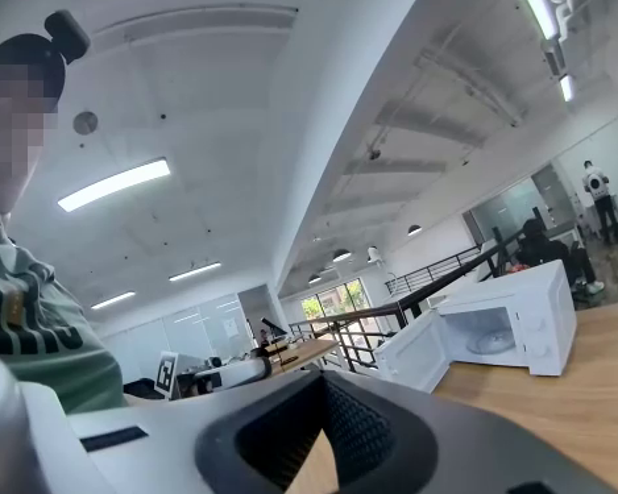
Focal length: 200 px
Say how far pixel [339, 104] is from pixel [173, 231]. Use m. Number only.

4.18

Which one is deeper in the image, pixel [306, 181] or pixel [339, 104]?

pixel [306, 181]

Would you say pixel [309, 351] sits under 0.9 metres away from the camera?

No

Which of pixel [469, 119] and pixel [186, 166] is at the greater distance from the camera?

pixel [469, 119]

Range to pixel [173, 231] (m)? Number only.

3.94

